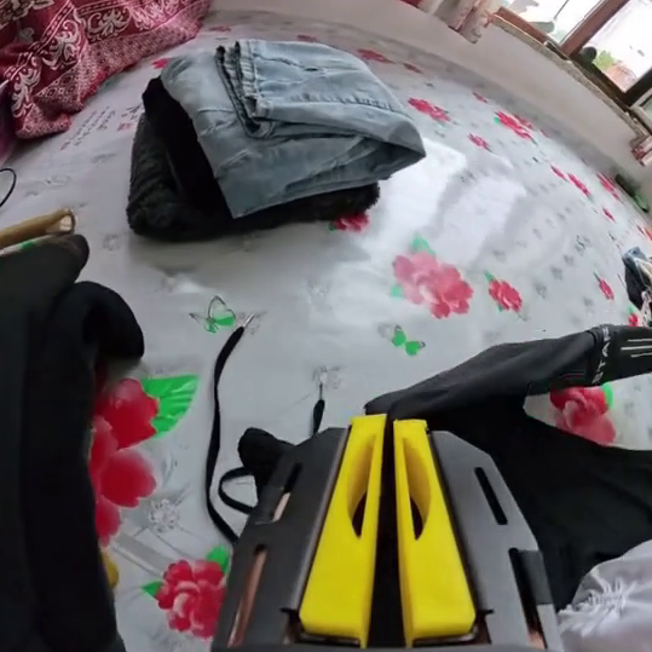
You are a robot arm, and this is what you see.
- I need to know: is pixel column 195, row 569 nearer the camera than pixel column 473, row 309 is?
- Yes.
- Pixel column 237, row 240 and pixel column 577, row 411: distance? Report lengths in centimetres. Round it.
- 73 cm.
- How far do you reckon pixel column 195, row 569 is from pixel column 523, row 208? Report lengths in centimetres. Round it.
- 118 cm.
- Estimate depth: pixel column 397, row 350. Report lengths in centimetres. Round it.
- 53 cm.
